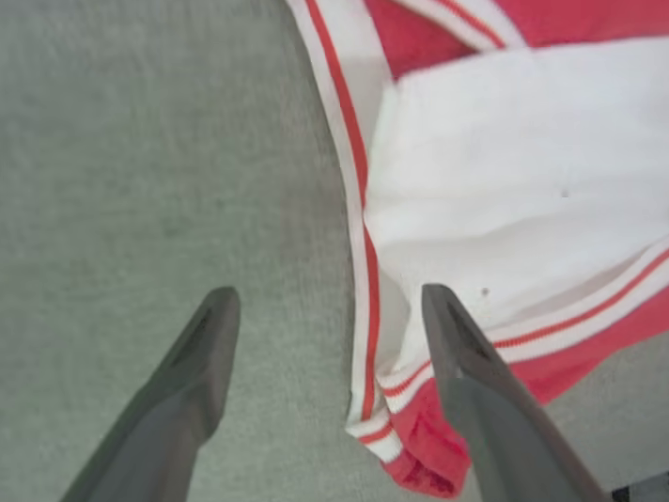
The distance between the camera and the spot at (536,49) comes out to 0.14 m.
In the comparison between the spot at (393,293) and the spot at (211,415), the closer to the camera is the spot at (211,415).
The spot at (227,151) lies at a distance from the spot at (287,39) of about 0.04 m.
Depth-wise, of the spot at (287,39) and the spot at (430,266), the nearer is the spot at (287,39).
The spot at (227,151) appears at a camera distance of 0.15 m.
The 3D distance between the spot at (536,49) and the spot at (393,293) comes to 0.09 m.
